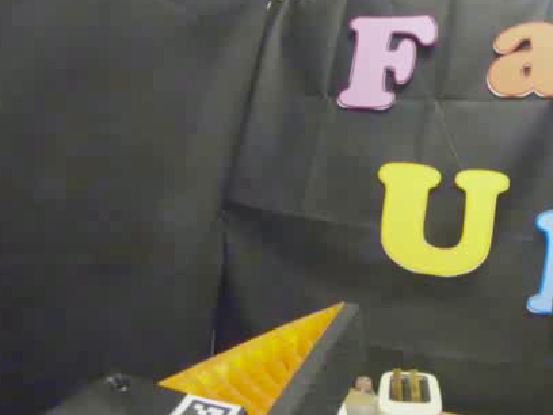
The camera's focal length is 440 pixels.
Operator: distance camera the surface at <225, 11>
Report lengths in m.
Robot: about 1.36 m
Operator: I need to know if the surface at <430, 353> is closer than 2 m to the camera.
Robot: yes
Operator: Check whether the surface at <247, 296> lies at a greater depth than the surface at <523, 6>.
Robot: yes
Operator: i need the depth for the surface at <174, 351>
Report lengths in m.
Robot: about 1.32 m
